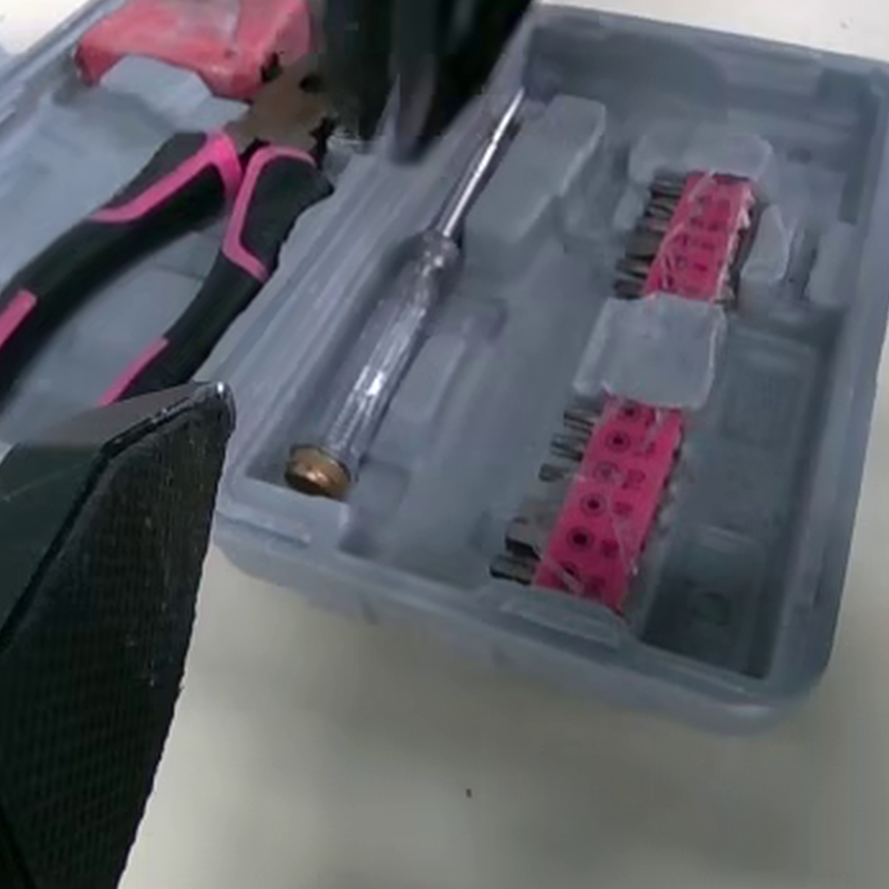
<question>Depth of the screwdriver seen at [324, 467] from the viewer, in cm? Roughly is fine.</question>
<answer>20 cm or so.</answer>
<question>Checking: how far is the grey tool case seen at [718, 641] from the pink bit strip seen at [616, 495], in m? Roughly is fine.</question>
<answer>They're about 0.03 m apart.</answer>
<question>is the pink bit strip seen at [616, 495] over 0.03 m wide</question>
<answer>Nope.</answer>
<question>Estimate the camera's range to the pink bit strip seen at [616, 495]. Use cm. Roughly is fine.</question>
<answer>About 19 cm.</answer>
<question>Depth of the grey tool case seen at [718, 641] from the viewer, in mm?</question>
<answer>Somewhere near 177 mm.</answer>
